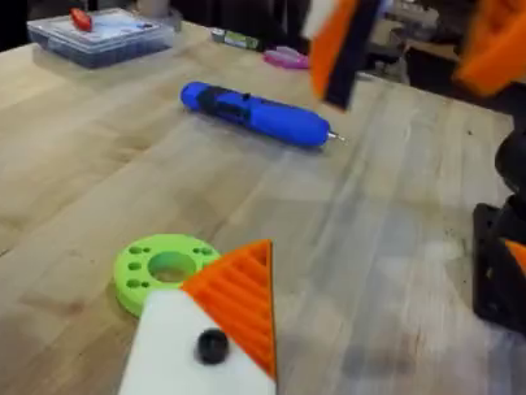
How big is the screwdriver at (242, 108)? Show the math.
Real span ≈ 20.8 cm
Edge pixels: (182, 88), (329, 137)
Apparent span = √((329 − 182)² + (137 − 88)²) = 155 px
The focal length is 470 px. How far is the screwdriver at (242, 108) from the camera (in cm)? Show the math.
Distance from the camera = focal length × real span ÷ apparent span = 470 × 20.8 ÷ 155 = 63.1 cm
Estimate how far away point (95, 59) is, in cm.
70.3
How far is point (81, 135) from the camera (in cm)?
55.0
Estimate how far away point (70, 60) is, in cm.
71.8
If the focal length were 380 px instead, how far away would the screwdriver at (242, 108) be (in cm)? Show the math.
Distance from the camera = focal length × real span ÷ apparent span = 380 × 20.8 ÷ 155 = 51.0 cm
